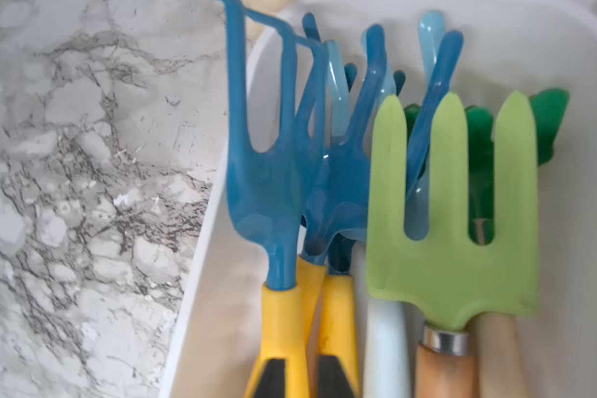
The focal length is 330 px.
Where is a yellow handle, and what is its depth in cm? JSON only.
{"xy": [337, 317], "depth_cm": 15.7}
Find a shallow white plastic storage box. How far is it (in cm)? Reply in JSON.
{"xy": [539, 43], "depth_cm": 15.1}
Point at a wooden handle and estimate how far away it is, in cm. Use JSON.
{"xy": [444, 372], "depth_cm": 13.4}
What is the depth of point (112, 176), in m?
0.244
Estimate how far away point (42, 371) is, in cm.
22.6
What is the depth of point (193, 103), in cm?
24.1
